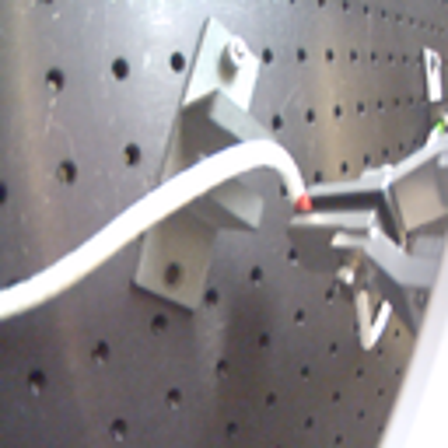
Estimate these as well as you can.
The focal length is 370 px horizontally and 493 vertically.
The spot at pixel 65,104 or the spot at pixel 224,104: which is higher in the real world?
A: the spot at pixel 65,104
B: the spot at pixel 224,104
B
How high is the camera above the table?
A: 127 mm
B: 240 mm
A
